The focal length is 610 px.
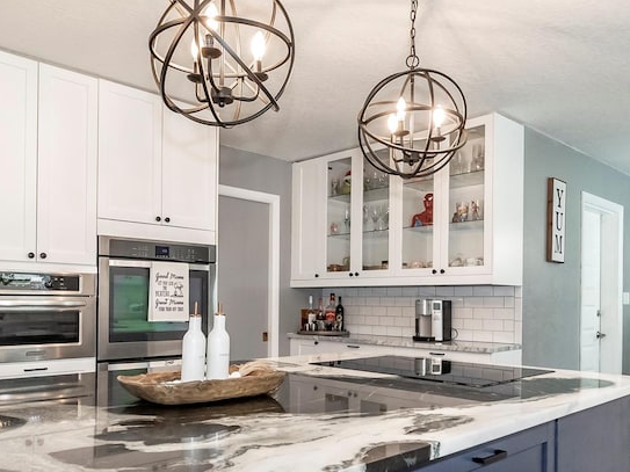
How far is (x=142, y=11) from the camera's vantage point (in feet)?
8.44

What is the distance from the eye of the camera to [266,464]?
983 mm

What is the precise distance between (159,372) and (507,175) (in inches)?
118

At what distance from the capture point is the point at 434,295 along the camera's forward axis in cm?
466

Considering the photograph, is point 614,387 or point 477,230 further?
point 477,230

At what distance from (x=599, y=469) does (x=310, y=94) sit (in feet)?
8.17

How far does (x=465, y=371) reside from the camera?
220cm

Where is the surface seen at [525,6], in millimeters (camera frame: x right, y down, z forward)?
(853, -934, 2486)

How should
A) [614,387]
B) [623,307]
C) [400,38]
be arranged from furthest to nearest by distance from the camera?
1. [623,307]
2. [400,38]
3. [614,387]

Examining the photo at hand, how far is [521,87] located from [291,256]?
2524mm

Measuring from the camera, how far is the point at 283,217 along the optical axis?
5293 millimetres

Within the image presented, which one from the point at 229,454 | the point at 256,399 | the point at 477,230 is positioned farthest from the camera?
the point at 477,230

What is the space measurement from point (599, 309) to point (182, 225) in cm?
407

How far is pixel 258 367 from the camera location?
172 cm

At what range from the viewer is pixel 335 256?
5035 millimetres

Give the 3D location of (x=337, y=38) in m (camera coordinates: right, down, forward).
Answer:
(0.10, -0.92, 2.84)

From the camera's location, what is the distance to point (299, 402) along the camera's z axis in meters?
1.54

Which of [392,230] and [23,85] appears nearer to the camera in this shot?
[23,85]

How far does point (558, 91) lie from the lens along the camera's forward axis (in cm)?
351

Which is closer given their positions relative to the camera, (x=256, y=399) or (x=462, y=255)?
(x=256, y=399)

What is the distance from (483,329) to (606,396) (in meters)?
2.50

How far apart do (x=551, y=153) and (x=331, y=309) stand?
2189 millimetres

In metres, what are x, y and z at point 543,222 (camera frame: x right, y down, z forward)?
(1.64, -0.10, 4.38)
